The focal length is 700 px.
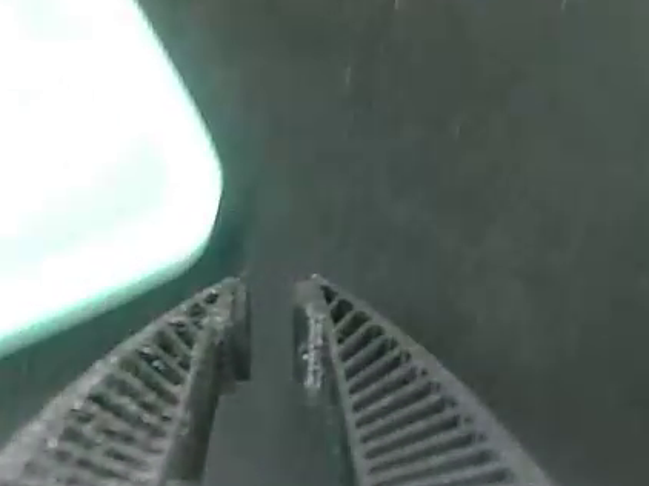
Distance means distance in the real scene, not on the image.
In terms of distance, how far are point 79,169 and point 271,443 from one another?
9.0cm

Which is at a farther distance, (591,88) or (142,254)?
(591,88)

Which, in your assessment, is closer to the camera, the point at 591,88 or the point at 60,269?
the point at 60,269

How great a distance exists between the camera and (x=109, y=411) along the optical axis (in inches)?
3.84

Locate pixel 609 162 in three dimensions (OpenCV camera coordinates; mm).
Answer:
(89, -25, 222)

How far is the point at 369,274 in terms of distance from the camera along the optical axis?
194 millimetres

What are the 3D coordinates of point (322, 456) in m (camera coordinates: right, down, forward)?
(-0.001, 0.052, 0.175)

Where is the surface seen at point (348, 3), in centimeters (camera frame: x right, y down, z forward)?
(0.8, -7.9, 22.7)

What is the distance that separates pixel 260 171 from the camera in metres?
0.199

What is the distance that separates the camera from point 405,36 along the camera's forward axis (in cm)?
22.7

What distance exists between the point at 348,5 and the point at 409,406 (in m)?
0.162

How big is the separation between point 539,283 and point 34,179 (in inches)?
5.65

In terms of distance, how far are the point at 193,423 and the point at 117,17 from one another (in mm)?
149

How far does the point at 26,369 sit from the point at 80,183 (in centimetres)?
5.0

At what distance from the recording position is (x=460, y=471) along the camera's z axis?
0.298 feet

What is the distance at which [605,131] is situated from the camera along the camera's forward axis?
22.6cm

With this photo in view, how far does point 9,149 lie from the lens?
189 millimetres

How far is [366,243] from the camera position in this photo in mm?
197

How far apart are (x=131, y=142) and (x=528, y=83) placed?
0.128m

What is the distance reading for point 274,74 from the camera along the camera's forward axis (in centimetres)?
21.2
